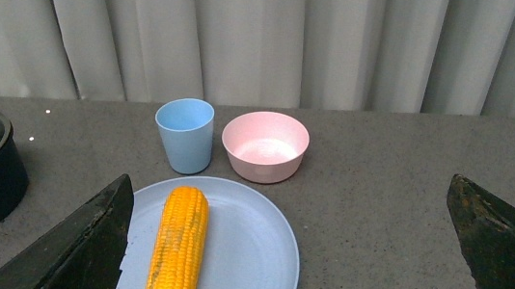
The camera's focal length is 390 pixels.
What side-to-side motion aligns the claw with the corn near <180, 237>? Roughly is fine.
Left 8 centimetres.
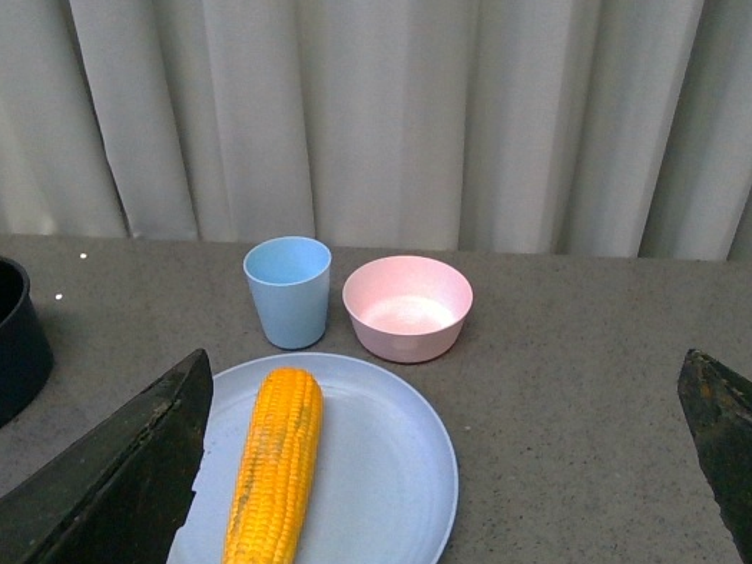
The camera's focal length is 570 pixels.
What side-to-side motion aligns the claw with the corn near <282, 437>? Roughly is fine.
Left 8 centimetres.
